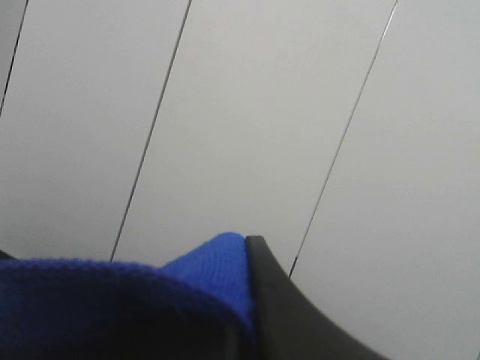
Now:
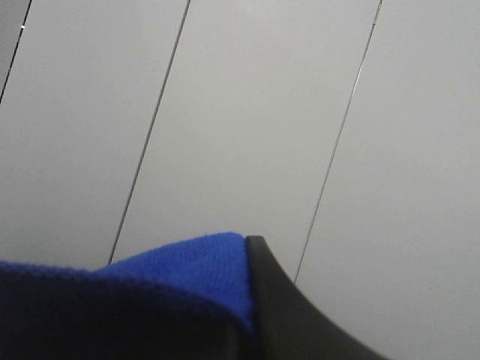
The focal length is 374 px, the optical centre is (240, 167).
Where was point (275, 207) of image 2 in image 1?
[297, 143]
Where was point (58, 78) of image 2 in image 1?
[78, 0]
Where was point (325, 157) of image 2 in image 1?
[352, 93]
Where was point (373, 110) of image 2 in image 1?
[408, 44]
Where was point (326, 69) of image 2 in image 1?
out of view
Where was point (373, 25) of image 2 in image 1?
out of view
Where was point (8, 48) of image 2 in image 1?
out of view
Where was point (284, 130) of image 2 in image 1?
[312, 63]
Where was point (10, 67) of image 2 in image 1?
out of view
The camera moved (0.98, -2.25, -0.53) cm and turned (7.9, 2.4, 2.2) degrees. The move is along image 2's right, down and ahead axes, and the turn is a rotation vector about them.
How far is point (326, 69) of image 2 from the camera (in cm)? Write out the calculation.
In image 1: out of view, so can't triangulate
Estimated depth ≈ 59.7 cm
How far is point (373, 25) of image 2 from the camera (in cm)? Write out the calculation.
In image 1: out of view, so can't triangulate
Estimated depth ≈ 59.4 cm
